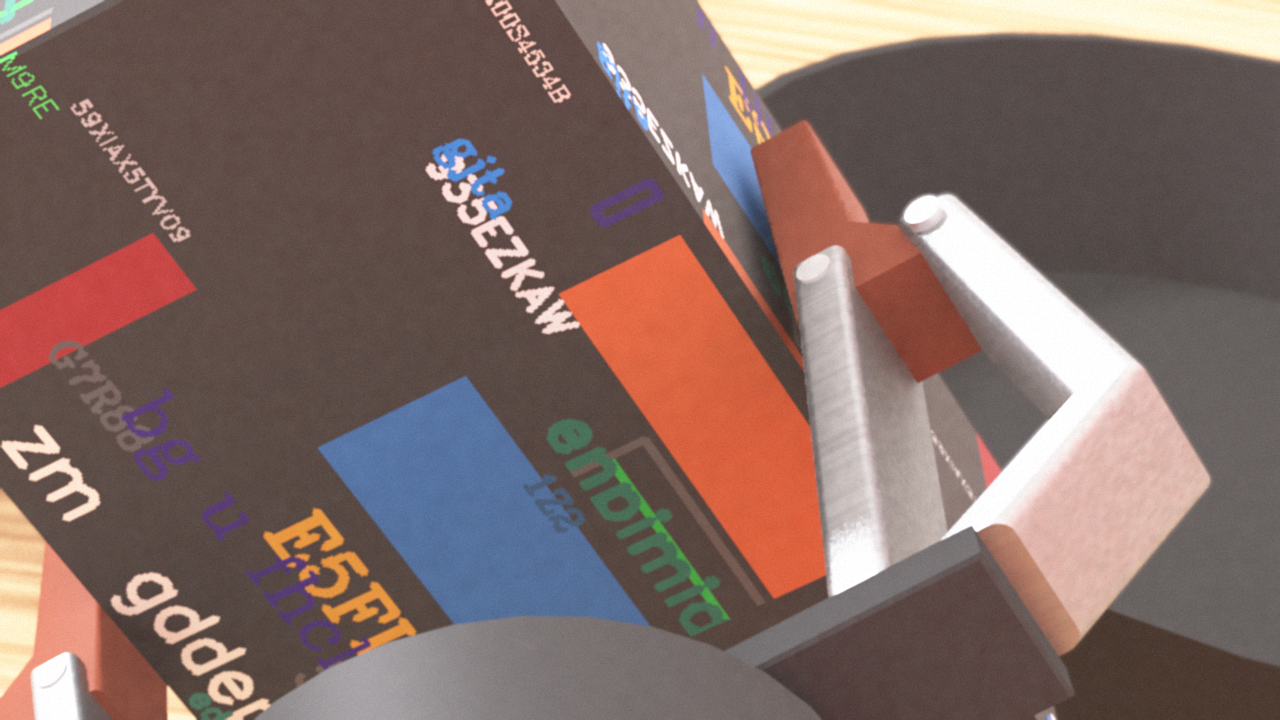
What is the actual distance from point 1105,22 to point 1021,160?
5.61 inches

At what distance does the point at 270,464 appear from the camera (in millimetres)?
509

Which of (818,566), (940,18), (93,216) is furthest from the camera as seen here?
(940,18)

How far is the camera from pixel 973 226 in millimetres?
479

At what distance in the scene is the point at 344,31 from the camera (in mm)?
472

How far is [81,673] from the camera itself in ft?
1.669

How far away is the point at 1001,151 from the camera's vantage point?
0.810 metres

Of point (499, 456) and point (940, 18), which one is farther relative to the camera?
point (940, 18)

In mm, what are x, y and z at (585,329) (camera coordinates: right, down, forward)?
(-7, -4, 500)

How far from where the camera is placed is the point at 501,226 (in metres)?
0.490

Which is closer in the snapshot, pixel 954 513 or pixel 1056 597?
pixel 1056 597

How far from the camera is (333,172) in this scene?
484 millimetres

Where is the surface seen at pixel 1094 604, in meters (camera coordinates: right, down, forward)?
(0.051, 0.027, 0.448)

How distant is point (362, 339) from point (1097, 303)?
13.12 inches

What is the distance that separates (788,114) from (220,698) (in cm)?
26.9

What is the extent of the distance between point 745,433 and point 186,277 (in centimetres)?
7.4

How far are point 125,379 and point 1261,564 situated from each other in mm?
290

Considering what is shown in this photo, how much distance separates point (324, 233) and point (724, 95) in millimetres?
70

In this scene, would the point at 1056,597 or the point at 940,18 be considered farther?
the point at 940,18

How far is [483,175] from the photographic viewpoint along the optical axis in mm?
485

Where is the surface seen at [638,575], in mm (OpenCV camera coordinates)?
(0, 28, 523)

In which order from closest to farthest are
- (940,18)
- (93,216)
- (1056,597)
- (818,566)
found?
(1056,597) < (93,216) < (818,566) < (940,18)

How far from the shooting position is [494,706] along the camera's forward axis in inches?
16.23
